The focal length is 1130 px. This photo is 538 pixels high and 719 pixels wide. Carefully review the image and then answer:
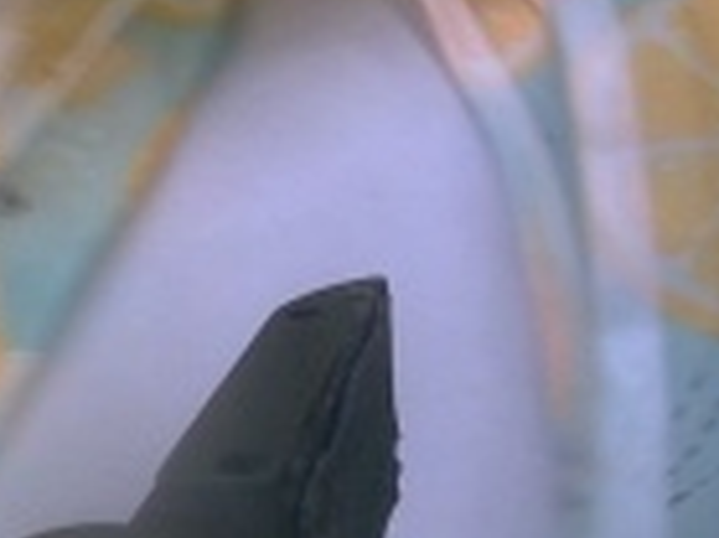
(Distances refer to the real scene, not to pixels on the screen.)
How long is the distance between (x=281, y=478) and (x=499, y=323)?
87 millimetres

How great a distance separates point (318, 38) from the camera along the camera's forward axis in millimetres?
183

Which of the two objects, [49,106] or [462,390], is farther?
[49,106]

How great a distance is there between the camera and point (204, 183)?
0.578 ft

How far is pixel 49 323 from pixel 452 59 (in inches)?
2.78

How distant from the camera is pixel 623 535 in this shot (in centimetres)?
13.8

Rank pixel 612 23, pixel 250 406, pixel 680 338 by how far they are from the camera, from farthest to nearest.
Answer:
pixel 612 23 > pixel 680 338 > pixel 250 406

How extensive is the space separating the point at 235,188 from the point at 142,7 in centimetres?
3.5

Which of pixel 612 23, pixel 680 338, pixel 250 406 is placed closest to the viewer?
pixel 250 406

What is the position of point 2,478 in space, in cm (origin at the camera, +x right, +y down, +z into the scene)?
(-4.7, 2.9, 16.3)

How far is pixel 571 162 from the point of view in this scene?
161 mm

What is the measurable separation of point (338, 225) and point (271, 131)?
0.066ft

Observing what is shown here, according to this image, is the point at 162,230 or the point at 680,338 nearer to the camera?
the point at 680,338

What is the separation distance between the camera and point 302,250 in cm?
16.8

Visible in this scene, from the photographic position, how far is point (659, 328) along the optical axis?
14.8 cm

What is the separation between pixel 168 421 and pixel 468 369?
42mm

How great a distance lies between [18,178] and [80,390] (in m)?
0.035

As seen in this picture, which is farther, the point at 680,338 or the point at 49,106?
the point at 49,106

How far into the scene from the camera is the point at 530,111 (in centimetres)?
16.8

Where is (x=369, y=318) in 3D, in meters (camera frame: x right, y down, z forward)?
(0.001, 0.004, 0.096)

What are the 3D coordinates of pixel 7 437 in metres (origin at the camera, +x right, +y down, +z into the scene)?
(-0.047, 0.023, 0.165)

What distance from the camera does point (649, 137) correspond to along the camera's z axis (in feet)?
0.524

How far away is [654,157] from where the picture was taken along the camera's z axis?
0.158 m
